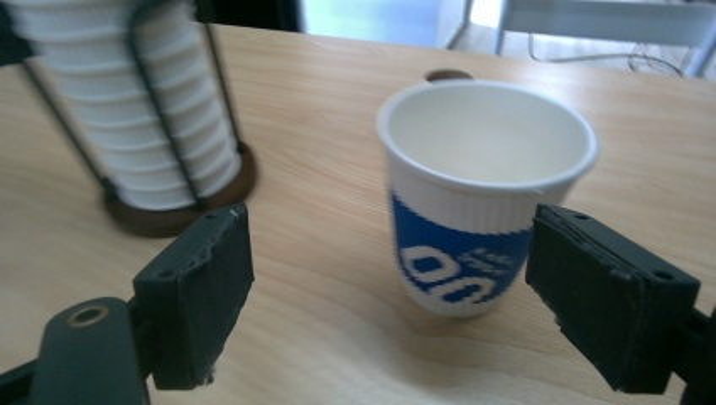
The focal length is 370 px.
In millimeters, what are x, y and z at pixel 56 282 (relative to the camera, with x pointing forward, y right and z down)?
(208, -171, 46)

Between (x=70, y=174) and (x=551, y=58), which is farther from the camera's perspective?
(x=551, y=58)

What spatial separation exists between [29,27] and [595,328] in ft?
0.788

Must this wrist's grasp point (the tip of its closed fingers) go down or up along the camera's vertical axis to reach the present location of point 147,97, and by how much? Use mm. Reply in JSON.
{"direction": "up", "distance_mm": 58}

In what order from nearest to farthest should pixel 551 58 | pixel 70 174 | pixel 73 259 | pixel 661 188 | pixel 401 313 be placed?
1. pixel 401 313
2. pixel 73 259
3. pixel 661 188
4. pixel 70 174
5. pixel 551 58

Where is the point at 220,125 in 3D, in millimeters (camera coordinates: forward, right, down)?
(233, -87, -48)

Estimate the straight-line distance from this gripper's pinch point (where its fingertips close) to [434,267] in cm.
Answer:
5.5

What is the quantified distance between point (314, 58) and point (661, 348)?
44.5cm

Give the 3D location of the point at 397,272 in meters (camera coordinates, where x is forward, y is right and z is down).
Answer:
(0.202, 0.022, 0.039)

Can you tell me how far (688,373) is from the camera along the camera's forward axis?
6.1 centimetres

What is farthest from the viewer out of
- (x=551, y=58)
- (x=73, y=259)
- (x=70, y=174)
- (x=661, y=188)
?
(x=551, y=58)

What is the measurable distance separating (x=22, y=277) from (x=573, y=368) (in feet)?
0.966

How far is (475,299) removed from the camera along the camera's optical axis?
0.166 meters

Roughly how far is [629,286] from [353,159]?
23.0cm

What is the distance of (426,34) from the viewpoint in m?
1.671

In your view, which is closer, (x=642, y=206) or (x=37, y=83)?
(x=37, y=83)

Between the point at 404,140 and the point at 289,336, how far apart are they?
10.7cm

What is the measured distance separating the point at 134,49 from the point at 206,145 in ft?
0.222

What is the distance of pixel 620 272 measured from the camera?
2.66 inches

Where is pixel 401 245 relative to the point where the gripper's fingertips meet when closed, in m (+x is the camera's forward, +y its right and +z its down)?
(0.054, 0.011, 0.013)

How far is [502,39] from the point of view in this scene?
1560 mm

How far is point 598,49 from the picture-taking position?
1.930 metres

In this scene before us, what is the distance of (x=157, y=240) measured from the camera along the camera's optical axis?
229 millimetres

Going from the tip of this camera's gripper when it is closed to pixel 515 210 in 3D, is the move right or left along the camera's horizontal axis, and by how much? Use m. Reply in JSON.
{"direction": "right", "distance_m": 0.046}

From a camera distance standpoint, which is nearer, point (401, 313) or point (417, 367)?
point (417, 367)

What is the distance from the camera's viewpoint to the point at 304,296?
0.193 m

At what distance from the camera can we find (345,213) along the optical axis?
0.239 meters
